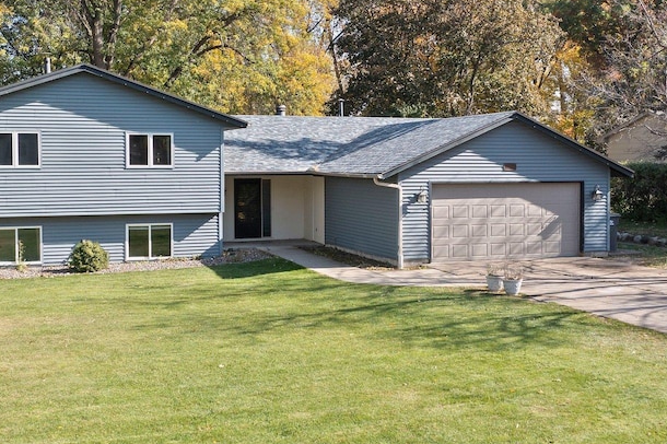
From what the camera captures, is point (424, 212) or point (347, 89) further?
point (347, 89)

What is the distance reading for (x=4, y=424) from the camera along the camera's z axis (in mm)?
7880

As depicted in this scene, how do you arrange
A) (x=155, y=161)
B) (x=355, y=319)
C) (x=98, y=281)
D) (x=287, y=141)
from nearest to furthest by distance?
(x=355, y=319) < (x=98, y=281) < (x=155, y=161) < (x=287, y=141)

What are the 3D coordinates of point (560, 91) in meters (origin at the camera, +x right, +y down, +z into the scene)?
(11.61, -6.69, 39.05)

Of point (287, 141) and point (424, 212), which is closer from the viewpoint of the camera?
point (424, 212)

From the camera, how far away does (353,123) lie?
28439 mm

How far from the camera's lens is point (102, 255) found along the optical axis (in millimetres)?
19941

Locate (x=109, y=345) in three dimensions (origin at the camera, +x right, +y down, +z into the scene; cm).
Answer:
(-322, 177, 1140)

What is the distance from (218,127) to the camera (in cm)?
2192

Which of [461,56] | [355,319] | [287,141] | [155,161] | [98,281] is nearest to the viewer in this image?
[355,319]

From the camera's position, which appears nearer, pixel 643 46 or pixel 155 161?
pixel 155 161

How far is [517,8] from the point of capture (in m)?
31.5

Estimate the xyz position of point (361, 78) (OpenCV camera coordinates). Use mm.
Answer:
(1252, -6395, 34287)

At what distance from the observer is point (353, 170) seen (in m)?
21.4

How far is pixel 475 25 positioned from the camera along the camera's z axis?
31.4 metres

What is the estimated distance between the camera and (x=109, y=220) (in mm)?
21165

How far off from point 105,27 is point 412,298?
21.0m

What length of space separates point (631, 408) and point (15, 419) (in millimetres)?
6317

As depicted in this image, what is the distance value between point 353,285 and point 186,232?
714 centimetres

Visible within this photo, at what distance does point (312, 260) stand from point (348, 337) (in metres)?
9.08

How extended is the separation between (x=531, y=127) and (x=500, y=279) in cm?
683

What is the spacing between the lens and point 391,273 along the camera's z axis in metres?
18.4

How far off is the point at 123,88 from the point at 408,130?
9.07 meters
